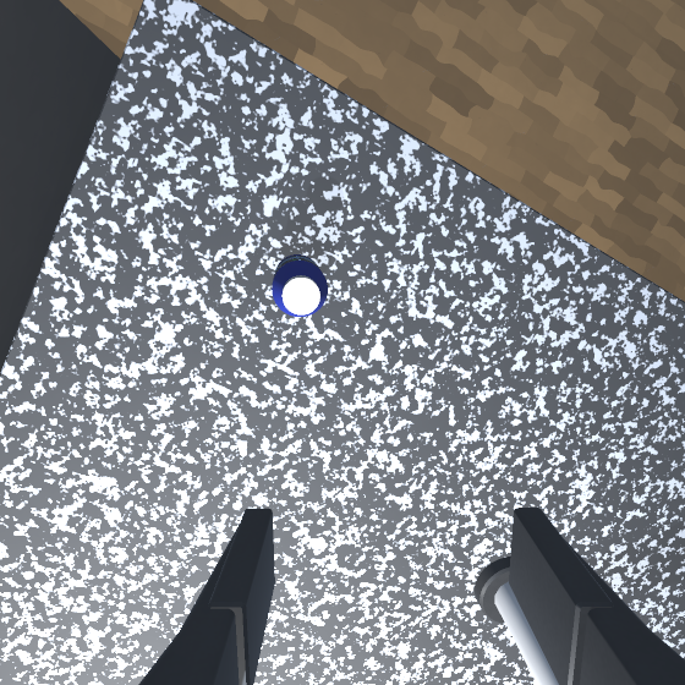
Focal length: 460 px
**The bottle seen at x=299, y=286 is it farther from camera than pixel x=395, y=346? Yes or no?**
no

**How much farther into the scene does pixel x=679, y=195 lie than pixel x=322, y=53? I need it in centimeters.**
22.0

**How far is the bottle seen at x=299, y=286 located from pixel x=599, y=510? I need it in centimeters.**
51.0

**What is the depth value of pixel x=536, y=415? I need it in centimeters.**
55.2

